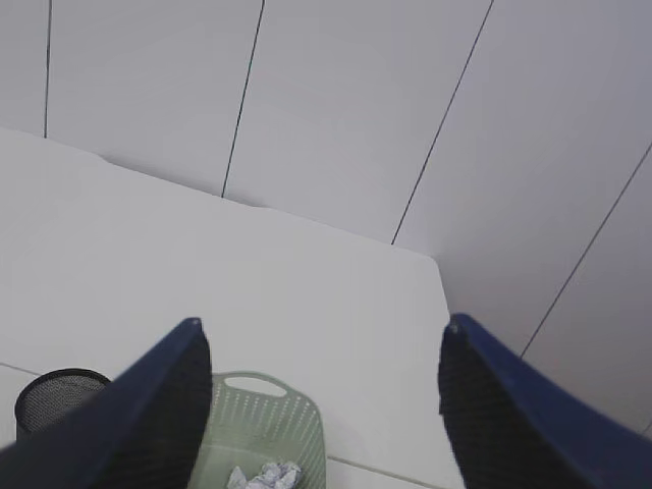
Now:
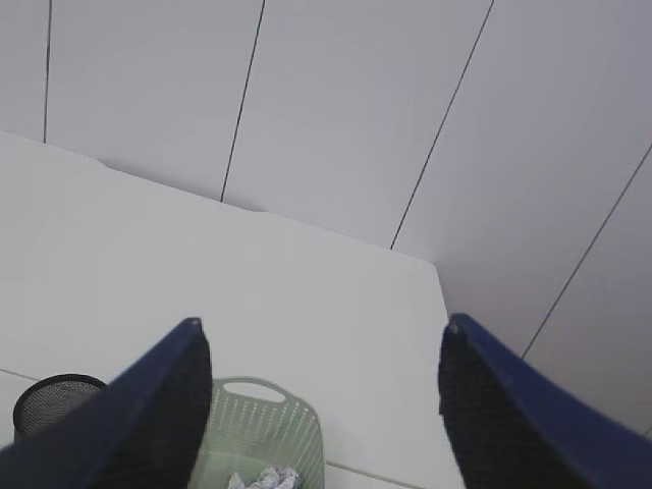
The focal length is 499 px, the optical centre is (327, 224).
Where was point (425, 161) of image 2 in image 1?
[426, 156]
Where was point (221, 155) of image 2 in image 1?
[222, 150]
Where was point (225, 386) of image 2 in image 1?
[227, 380]
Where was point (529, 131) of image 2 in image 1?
[531, 126]
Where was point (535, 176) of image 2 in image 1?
[537, 171]
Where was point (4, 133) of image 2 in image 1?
[5, 129]
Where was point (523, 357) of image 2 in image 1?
[522, 355]
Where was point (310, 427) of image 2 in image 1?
[311, 422]
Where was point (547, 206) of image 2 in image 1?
[549, 201]
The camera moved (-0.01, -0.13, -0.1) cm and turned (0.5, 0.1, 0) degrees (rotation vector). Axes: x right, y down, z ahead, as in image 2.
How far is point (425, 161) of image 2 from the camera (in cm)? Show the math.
In image 1: (426, 156)
Lens distortion: small
With the camera's turn undone = (426, 156) rotated by (-0.5, -0.1, 0) degrees = (425, 160)
Disparity in y = 160 − 161 = -1 px, too small to triangulate
Depth by eye ≈ 101.8 cm
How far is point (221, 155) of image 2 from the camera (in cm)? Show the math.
In image 1: (222, 150)
Lens distortion: small
With the camera's turn undone = (222, 150) rotated by (-0.5, -0.1, 0) degrees = (221, 154)
Disparity in y = 154 − 155 = -1 px, too small to triangulate
Depth by eye ≈ 105.7 cm
